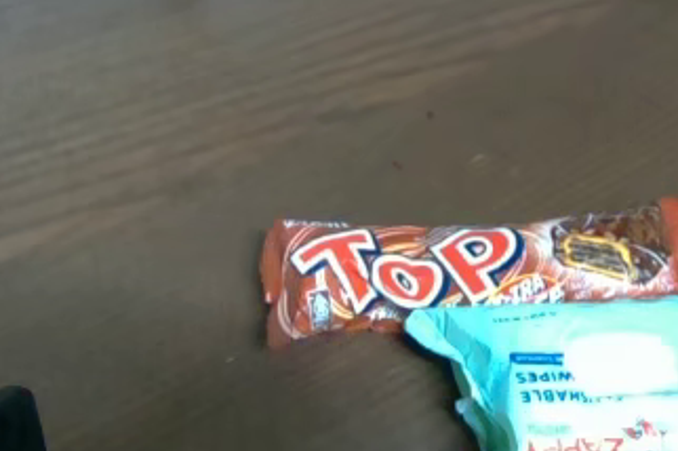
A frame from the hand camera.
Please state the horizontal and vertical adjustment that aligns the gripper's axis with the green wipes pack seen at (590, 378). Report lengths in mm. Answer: right 71 mm, then down 73 mm
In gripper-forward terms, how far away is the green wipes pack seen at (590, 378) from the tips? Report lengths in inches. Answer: 3.6 in
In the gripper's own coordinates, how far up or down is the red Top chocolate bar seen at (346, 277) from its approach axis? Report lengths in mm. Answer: down 71 mm
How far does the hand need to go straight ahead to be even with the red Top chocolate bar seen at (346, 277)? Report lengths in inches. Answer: 5.7 in
